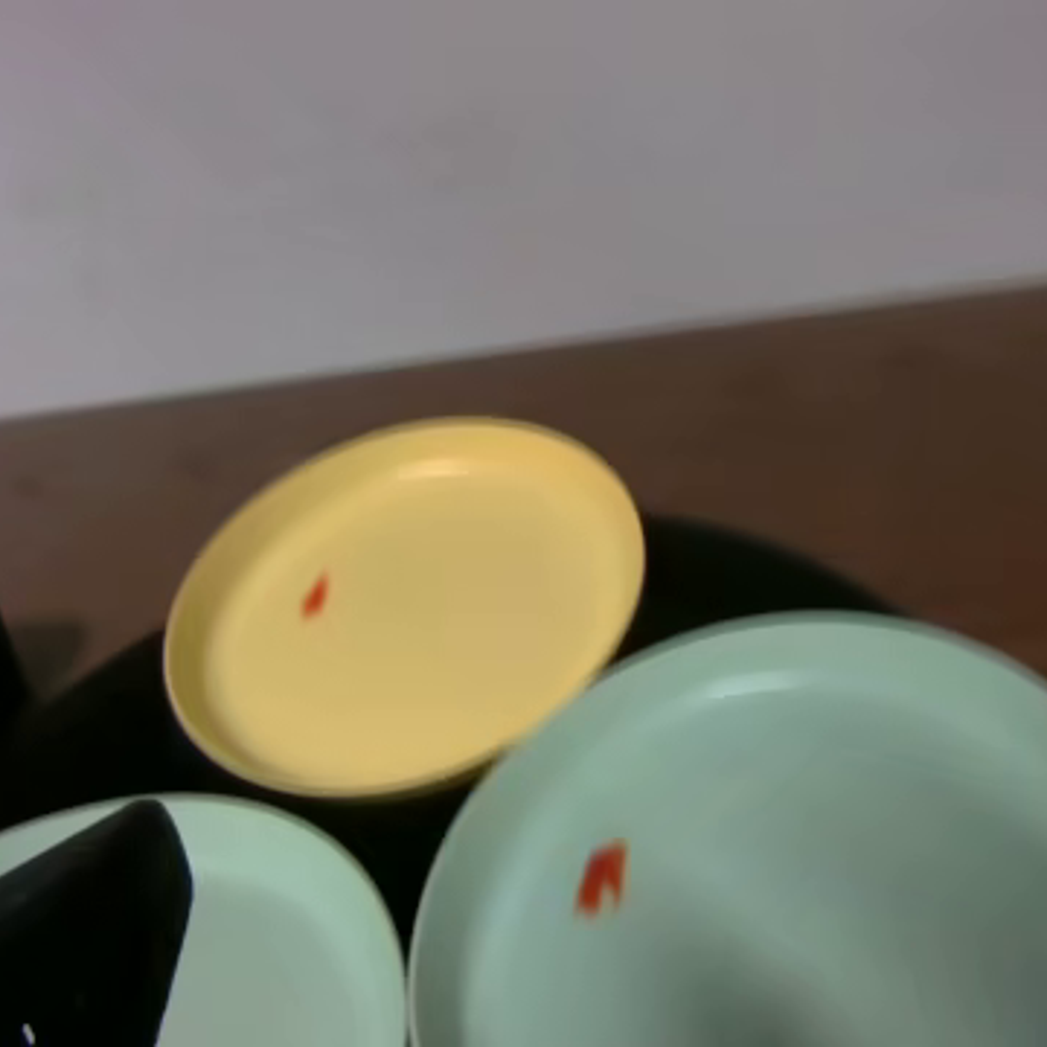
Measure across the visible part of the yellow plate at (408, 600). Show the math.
Physical span ≈ 18.2 cm
Edges: (180, 720), (628, 496)
Apparent span = √((628 − 180)² + (720 − 496)²) = 501 px
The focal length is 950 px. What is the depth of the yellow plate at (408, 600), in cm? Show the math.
Distance = focal length × physical span ÷ apparent span = 950 × 18.2 ÷ 501 = 34.5 cm
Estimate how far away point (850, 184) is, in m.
0.558
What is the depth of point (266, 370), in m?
0.631
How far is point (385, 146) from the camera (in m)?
0.550
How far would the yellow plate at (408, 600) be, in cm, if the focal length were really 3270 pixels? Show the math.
Distance = focal length × physical span ÷ apparent span = 3270 × 18.2 ÷ 501 = 118.8 cm
